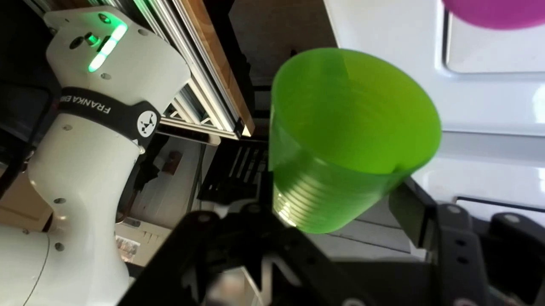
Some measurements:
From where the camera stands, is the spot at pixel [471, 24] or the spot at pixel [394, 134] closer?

The spot at pixel [394, 134]

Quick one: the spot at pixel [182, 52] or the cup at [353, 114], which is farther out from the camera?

The spot at pixel [182, 52]

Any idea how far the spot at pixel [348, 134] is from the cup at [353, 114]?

Roughly 1.2 cm

